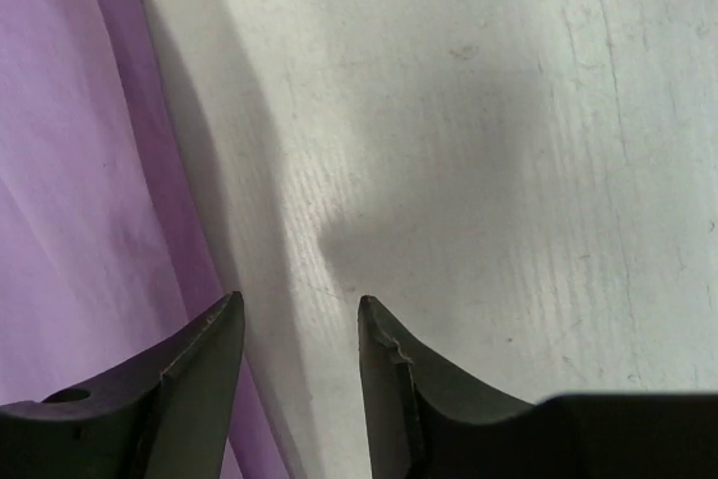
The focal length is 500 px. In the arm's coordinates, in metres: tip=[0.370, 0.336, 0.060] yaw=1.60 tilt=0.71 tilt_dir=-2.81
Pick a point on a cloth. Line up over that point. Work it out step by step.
Cloth: pixel (60, 257)
Spot straight below the gripper: (331, 275)
Gap right in the image ≈ -0.103 m
Gap up in the image ≈ 0.005 m
Image right, in the arm's axes = (cos(yaw), sin(yaw)) = (cos(1.60), sin(1.60)) = (-0.029, 1.000)
Image up, in the arm's axes = (-sin(yaw), cos(yaw)) = (-1.000, -0.029)
Move = gap right · image right + gap up · image up = -0.103 · (-0.029, 1.000) + 0.005 · (-1.000, -0.029) = (-0.002, -0.103) m
New position = tip + move = (0.370, 0.336) + (-0.002, -0.103) = (0.368, 0.233) m
Distance to move = √((-0.002)² + (-0.103)²) = 0.103 m
Lined up before moving (within 0.02 m)? 0.103 ≥ 0.02, so no
